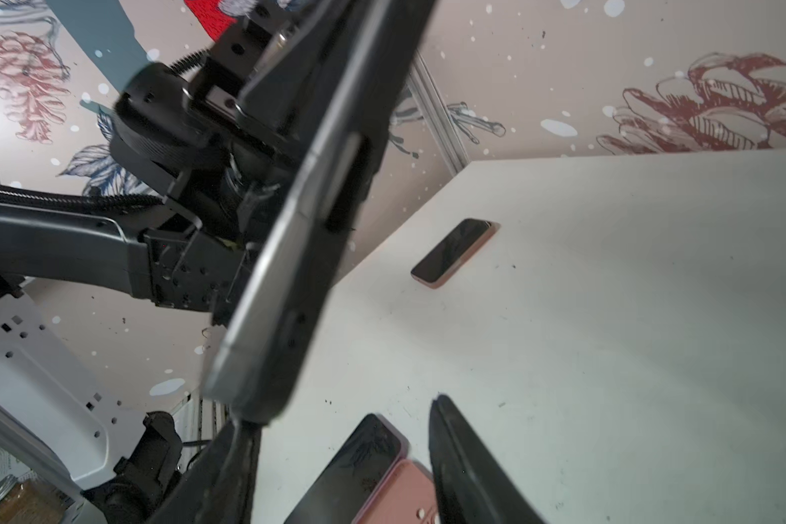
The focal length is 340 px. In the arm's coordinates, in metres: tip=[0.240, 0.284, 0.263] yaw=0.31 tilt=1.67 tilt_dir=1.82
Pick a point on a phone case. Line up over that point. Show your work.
Phone case: at (403, 502)
Where the gripper would land: below the picture
Error right in the picture ≈ -0.081 m
Error up in the picture ≈ 0.138 m
Picture right, in the arm's axes = (cos(yaw), sin(yaw)) = (cos(0.31), sin(0.31)) = (0.952, 0.305)
Picture up, in the arm's axes = (-sin(yaw), cos(yaw)) = (-0.305, 0.952)
Move = error right × picture right + error up × picture up = -0.081 × (0.952, 0.305) + 0.138 × (-0.305, 0.952) = (-0.119, 0.107) m
Target = tip + move = (0.240, 0.284) + (-0.119, 0.107) = (0.121, 0.391) m
Distance to move = √((-0.119)² + 0.107²) = 0.160 m
Already lined up (within 0.02 m)? 0.160 ≥ 0.02, so no
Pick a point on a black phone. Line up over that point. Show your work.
Black phone: at (332, 502)
Where the gripper would land: below the picture
Error right in the picture ≈ -0.158 m
Error up in the picture ≈ 0.164 m
Picture right, in the arm's axes = (cos(yaw), sin(yaw)) = (cos(0.31), sin(0.31)) = (0.952, 0.305)
Picture up, in the arm's axes = (-sin(yaw), cos(yaw)) = (-0.305, 0.952)
Move = error right × picture right + error up × picture up = -0.158 × (0.952, 0.305) + 0.164 × (-0.305, 0.952) = (-0.200, 0.108) m
Target = tip + move = (0.240, 0.284) + (-0.200, 0.108) = (0.040, 0.392) m
Distance to move = √((-0.200)² + 0.108²) = 0.227 m
Already lined up (within 0.02 m)? 0.227 ≥ 0.02, so no
